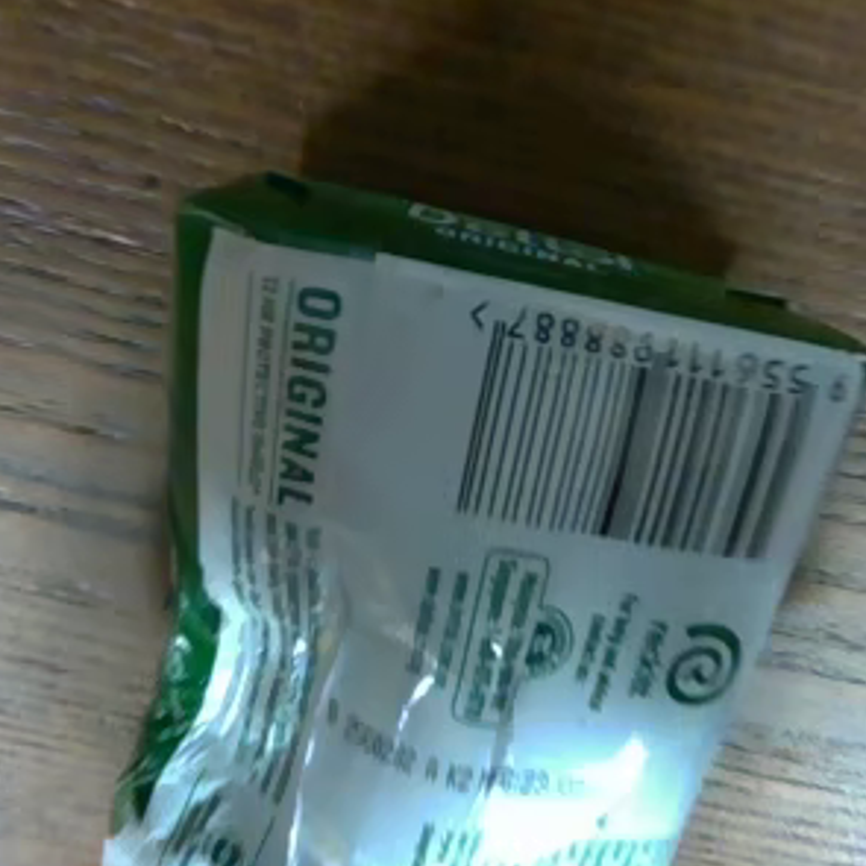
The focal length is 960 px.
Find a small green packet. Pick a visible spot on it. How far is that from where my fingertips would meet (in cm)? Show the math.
Where the fingertips would meet: pixel (436, 767), depth ≈ 9.5 cm
Small green packet: pixel (512, 427), depth ≈ 7.0 cm
Forward = object depth - fingertip depth = 7.0 - 9.5 = -2.5 cm
Right of the fingertips ≈ 0.6 cm
Down from the fingertips ≈ -3.4 cm
Distance = √(forward² + right² + down²) = √((-2.5)² + 0.6² + (-3.4)²) = 4.3 cm
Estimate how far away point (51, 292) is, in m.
0.100
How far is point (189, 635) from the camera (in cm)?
8.8
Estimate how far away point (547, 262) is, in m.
0.079
